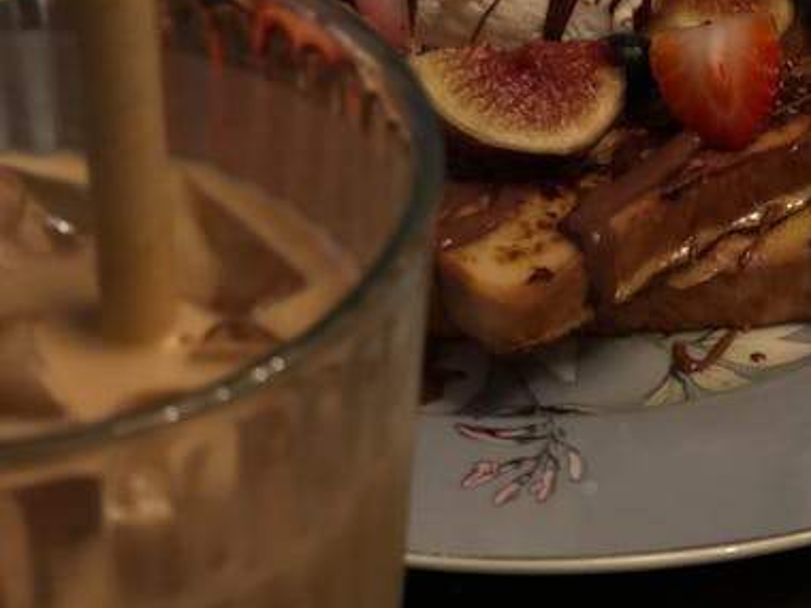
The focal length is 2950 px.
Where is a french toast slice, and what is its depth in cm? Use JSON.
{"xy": [722, 193], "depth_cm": 51.9}
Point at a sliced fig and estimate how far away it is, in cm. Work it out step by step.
Position in the image: (526, 94)
Endpoints: (423, 86), (622, 99)
Size in the image = sqrt((622 - 423)**2 + (99 - 86)**2) = 199 px
True size ~ 3.5 cm
Distance from the camera = focal length * true size / size in the image = 2950 * 3.5 / 199 = 51.9 cm
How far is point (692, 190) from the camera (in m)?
0.512
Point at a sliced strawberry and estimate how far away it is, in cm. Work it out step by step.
Position in the image: (720, 75)
Endpoints: (681, 28), (760, 129)
Size in the image = sqrt((760 - 681)**2 + (129 - 28)**2) = 128 px
True size ~ 2.2 cm
Distance from the camera = focal length * true size / size in the image = 2950 * 2.2 / 128 = 50.7 cm
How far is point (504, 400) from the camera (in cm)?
48.3
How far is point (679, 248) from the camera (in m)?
0.513
